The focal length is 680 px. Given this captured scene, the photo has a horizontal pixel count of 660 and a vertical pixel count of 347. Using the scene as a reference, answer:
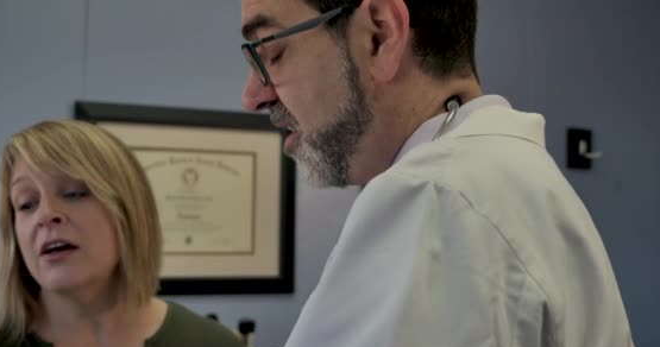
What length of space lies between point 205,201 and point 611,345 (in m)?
1.45

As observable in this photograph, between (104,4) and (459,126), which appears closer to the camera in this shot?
(459,126)

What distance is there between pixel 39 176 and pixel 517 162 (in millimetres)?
851

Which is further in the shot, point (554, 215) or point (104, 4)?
point (104, 4)

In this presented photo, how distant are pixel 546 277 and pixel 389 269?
12cm

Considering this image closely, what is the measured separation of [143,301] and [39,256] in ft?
0.65

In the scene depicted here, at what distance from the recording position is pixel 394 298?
53 cm

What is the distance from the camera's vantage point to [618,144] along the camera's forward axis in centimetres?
234

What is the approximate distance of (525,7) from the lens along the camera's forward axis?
2283 mm

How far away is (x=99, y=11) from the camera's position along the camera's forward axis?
1860mm

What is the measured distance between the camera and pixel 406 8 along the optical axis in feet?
2.36

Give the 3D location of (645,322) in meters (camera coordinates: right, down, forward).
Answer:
(1.07, 0.51, 2.30)

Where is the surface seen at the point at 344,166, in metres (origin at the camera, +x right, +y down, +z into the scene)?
(0.02, -0.01, 0.80)

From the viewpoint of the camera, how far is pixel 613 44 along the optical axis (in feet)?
7.76

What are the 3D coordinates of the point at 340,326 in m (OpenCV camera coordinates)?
(0.01, 0.13, 0.56)

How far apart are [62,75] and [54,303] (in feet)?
2.75

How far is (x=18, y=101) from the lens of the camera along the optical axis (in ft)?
5.86

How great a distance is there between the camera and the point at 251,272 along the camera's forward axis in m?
1.95

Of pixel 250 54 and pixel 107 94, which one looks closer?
pixel 250 54

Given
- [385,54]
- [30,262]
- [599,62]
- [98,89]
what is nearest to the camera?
[385,54]

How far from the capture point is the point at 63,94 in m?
1.82

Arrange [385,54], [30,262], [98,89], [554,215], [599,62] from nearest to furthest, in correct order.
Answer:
[554,215], [385,54], [30,262], [98,89], [599,62]

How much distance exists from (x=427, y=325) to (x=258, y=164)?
4.88ft
